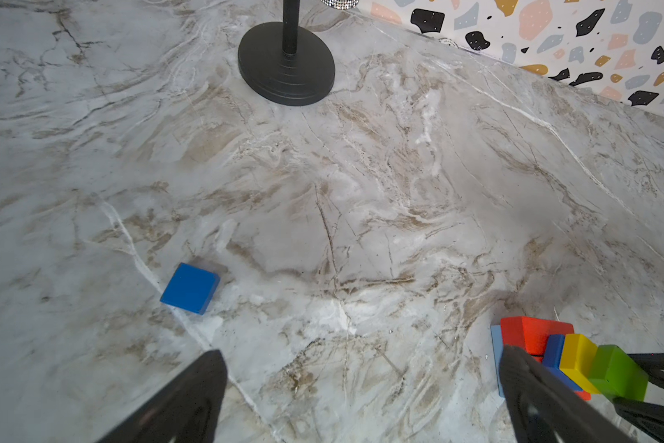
Is the x-value of the lime-green wooden block at column 615, row 370 larger than that of the blue wooden cube at column 190, row 288 in the image?
Yes
From the camera's view, a person staring at the blue wooden cube at column 190, row 288 hears 'look at the lime-green wooden block at column 615, row 370'. Which way do they turn, left or right?
Right
